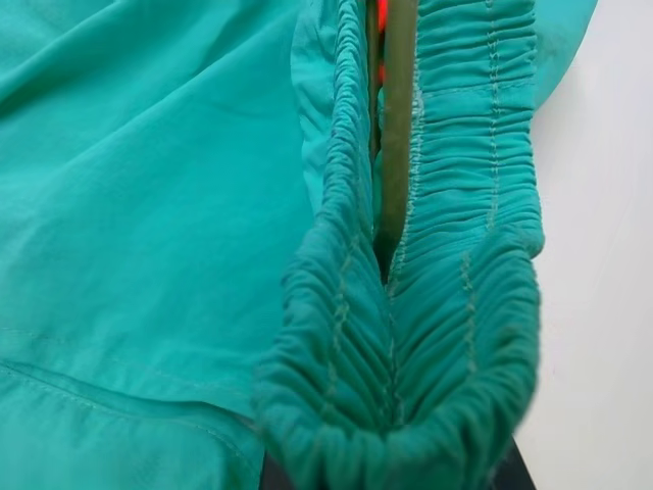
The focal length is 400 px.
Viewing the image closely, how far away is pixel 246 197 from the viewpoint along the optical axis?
160mm

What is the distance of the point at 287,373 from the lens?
7.7 centimetres

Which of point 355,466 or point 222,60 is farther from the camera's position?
point 222,60

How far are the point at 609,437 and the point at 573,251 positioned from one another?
79 millimetres

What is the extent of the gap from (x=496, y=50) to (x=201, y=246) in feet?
0.39

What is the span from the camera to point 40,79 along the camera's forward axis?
17.2cm

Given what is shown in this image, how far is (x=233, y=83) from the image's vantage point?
165 mm

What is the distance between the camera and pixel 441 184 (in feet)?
0.32

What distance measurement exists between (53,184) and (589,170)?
0.23 m

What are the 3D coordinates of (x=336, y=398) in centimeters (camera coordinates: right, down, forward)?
(0.3, 3.1, 8.0)

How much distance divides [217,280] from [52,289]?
66mm

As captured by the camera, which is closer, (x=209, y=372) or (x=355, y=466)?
(x=355, y=466)

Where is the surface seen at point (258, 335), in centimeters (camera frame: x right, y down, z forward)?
(-2.3, 3.3, 14.6)

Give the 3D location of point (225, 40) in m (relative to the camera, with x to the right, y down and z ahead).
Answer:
(-0.040, -0.085, 0.167)

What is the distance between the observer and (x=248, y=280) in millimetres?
152

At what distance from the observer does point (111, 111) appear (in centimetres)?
17.1

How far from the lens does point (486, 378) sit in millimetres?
82

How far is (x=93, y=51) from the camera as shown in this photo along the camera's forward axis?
0.567 feet

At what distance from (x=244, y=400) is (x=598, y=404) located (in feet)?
0.49

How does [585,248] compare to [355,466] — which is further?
[585,248]
